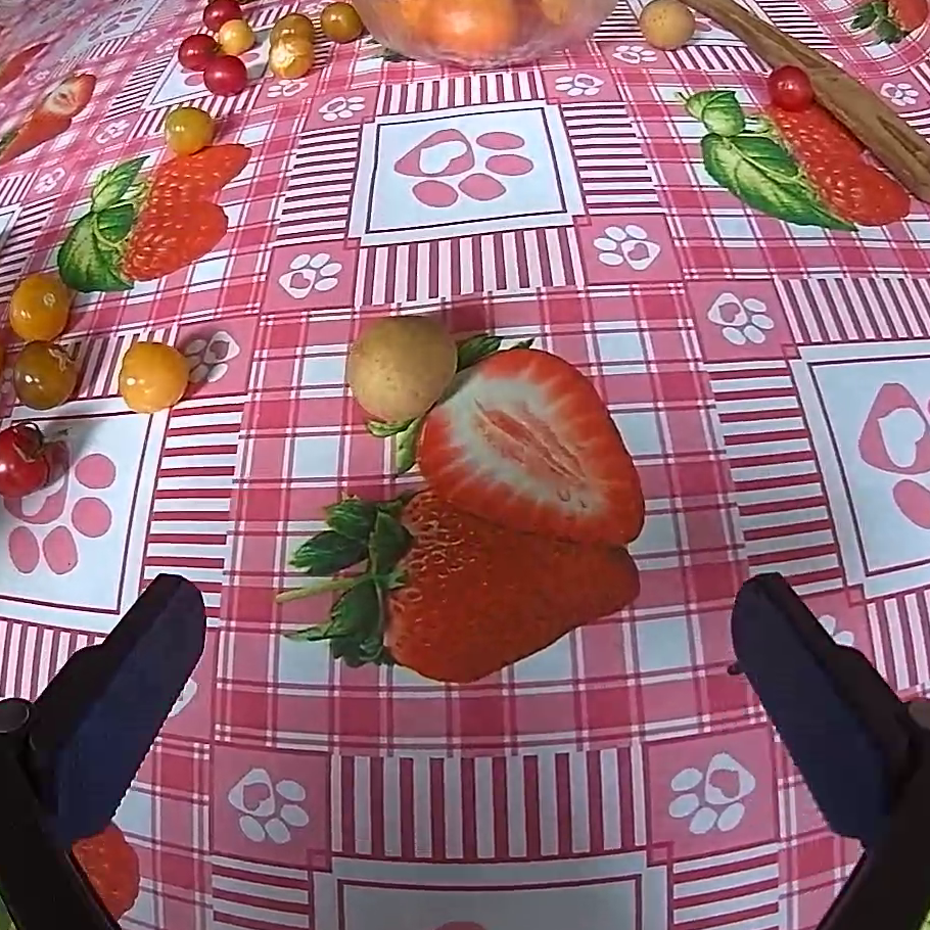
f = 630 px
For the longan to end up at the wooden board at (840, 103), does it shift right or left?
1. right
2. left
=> 1
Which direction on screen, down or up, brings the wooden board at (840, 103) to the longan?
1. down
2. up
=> 1
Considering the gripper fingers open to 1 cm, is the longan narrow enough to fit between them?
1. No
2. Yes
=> 1
